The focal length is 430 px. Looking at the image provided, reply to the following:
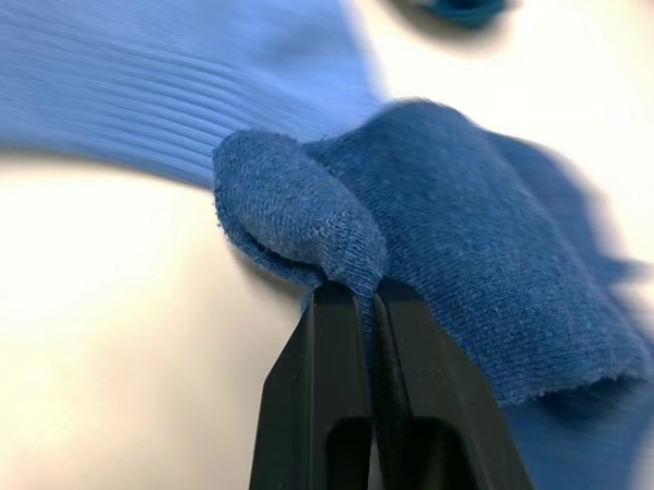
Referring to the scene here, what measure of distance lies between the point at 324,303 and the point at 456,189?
52mm

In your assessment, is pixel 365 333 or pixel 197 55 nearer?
pixel 365 333

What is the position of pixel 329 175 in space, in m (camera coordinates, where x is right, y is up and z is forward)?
(0.001, 0.017, 0.108)

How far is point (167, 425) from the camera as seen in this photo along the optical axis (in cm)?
9.1

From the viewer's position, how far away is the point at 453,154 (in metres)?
0.118

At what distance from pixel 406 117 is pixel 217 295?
0.232 feet

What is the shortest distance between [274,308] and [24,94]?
88mm

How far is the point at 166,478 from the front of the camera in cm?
8.7

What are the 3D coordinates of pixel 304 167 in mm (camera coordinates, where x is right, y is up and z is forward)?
(-6, 19, 105)

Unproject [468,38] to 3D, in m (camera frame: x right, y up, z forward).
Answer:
(0.066, 0.096, 0.197)

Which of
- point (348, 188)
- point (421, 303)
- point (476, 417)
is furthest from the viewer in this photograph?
point (348, 188)

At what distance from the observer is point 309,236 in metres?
0.094

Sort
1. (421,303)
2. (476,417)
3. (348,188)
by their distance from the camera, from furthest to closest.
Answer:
1. (348,188)
2. (421,303)
3. (476,417)

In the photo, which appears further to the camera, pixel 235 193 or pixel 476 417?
pixel 235 193

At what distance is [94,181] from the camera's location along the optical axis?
0.357 ft

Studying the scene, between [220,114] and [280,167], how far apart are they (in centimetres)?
4.0

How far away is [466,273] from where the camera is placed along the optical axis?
0.323 feet

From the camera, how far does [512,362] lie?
0.091m

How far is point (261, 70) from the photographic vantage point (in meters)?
0.142

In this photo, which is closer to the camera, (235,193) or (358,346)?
(358,346)

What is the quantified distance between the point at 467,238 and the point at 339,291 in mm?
37

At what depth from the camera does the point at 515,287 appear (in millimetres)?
97

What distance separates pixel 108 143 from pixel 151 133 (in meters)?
0.012
